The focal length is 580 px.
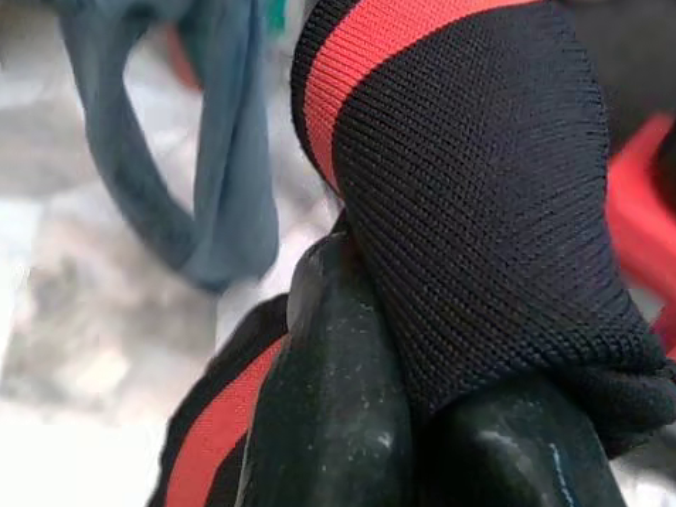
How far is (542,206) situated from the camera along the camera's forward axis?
62 mm

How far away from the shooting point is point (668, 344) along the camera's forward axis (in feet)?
2.686

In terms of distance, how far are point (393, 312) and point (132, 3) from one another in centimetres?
50.3

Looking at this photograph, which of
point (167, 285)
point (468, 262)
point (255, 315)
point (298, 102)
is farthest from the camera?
point (167, 285)

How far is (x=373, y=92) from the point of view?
0.075 metres

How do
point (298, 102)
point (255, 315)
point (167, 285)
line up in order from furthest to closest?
point (167, 285) > point (255, 315) > point (298, 102)

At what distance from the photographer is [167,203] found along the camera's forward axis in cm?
92.8

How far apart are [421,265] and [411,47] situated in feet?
0.101

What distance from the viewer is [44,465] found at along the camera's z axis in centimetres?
83.7

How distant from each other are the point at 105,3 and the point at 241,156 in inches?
7.44

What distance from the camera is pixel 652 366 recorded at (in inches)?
2.44

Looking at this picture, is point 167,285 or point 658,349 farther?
point 167,285

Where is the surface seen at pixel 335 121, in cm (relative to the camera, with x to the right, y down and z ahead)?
(0.0, -1.9, 8.0)

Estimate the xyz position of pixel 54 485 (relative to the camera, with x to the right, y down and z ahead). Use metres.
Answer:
(-0.394, 0.321, 0.827)

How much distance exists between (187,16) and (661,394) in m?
0.522

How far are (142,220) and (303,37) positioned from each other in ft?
2.892

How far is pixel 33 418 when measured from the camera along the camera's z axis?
867 mm

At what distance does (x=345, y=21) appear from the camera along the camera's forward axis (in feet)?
0.262

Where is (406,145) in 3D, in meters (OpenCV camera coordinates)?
(0.008, -0.013, 0.070)

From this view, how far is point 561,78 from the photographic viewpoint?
0.072m

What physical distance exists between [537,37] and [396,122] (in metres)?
0.023

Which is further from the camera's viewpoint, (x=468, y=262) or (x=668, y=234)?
(x=668, y=234)

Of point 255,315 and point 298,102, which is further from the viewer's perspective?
point 255,315
